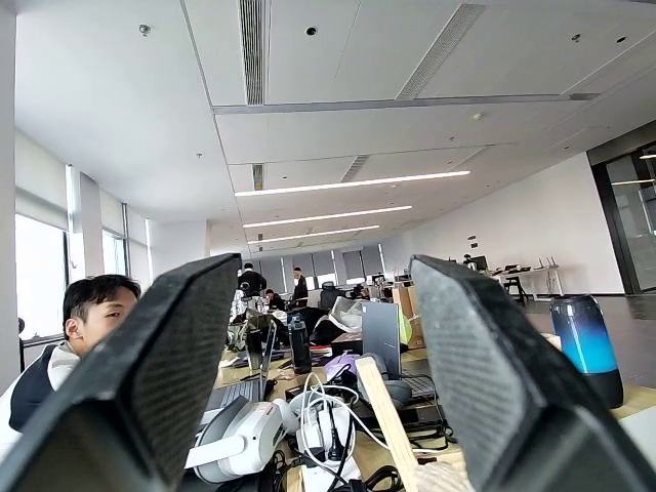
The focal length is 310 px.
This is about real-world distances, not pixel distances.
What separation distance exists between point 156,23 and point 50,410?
8.391 ft

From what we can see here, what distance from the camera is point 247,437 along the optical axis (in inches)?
20.04

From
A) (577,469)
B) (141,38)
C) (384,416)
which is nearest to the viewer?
(577,469)

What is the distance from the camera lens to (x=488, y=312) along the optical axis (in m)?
0.06

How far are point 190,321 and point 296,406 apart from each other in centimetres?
72.2

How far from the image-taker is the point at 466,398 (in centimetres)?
6.7

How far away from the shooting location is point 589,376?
615mm

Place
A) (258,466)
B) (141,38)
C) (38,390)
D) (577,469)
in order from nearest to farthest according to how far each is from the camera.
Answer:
(577,469)
(258,466)
(38,390)
(141,38)

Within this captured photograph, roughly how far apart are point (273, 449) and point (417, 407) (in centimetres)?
35.9

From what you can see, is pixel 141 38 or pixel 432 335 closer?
pixel 432 335

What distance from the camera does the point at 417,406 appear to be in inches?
29.26

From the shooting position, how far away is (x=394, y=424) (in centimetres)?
30.5

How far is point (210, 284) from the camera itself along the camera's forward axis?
79mm

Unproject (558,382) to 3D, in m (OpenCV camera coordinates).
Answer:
(0.036, 0.020, 0.048)

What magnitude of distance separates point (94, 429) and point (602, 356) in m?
0.83

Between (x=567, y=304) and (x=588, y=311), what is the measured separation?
3.6 cm

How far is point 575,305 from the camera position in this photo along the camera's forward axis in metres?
0.64

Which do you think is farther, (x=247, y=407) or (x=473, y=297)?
(x=247, y=407)

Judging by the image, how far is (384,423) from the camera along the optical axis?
307 millimetres

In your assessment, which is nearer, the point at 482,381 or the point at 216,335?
the point at 482,381

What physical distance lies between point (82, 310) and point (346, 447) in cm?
82.5

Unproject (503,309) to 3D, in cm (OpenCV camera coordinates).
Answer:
(3.6, 1.1, 6.3)

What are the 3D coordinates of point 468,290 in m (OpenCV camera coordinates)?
(0.031, 0.008, 0.067)
